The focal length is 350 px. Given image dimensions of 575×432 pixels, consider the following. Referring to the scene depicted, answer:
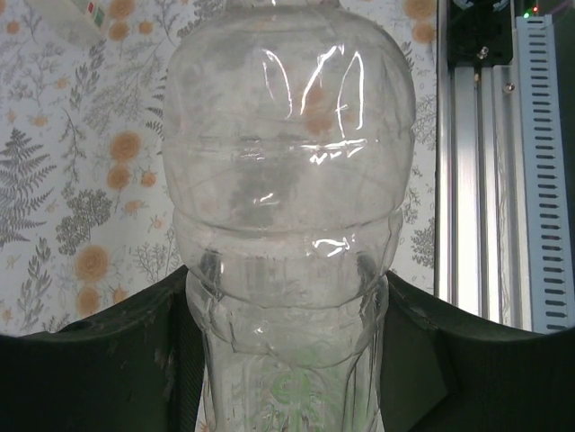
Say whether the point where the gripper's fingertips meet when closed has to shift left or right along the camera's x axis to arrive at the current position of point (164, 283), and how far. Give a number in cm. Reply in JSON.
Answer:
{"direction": "left", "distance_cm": 3.8}

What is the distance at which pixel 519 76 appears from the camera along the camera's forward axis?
0.41 m

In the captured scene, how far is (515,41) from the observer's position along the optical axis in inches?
16.38

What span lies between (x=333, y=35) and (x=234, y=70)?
24mm

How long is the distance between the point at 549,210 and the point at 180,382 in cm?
41.1

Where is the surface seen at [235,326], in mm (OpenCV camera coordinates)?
(-11, 26, 83)

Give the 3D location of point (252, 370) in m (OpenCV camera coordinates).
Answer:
(-0.008, 0.037, 0.086)

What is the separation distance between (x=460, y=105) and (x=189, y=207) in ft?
1.35

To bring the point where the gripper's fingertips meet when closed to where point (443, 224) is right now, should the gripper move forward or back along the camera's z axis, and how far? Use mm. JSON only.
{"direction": "forward", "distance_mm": 225}

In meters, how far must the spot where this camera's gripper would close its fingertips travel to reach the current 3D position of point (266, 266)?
0.07

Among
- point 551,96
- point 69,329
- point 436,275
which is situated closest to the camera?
point 69,329

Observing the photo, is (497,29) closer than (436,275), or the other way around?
(436,275)

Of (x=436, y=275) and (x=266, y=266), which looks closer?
(x=266, y=266)

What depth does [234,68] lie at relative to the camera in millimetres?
80

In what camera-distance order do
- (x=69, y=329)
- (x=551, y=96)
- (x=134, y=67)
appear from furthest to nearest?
(x=134, y=67) > (x=551, y=96) > (x=69, y=329)

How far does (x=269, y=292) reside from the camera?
79 mm

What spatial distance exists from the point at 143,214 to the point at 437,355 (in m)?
0.40

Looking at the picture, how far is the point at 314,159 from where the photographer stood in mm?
80

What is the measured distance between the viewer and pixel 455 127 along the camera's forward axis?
0.40m

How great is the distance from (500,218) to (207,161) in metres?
0.38

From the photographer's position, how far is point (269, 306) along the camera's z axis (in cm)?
7.9

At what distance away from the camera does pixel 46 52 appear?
486 millimetres

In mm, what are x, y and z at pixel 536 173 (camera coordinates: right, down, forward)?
(273, -47, 377)

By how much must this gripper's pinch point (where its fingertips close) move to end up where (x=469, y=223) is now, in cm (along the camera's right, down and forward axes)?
(19.6, -1.1, 22.2)

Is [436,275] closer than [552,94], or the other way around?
[436,275]

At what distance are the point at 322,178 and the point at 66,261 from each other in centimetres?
42.3

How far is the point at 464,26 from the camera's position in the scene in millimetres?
417
